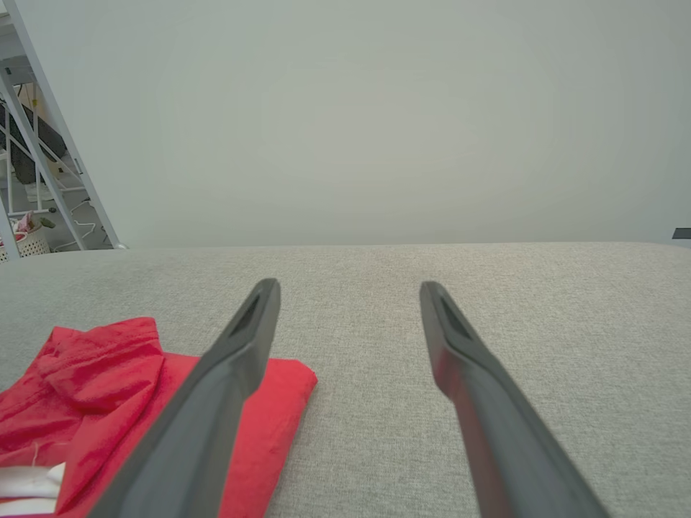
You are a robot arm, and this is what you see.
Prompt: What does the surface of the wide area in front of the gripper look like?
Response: It has a fine, speckled grey texture like woven fabric.

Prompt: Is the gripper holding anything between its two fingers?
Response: No, the space between the two fingers is empty.

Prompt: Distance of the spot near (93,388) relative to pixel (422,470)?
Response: 21.1 cm.

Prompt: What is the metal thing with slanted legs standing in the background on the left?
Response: It looks like a stepladder.

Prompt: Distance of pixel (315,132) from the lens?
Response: 61.2 cm.

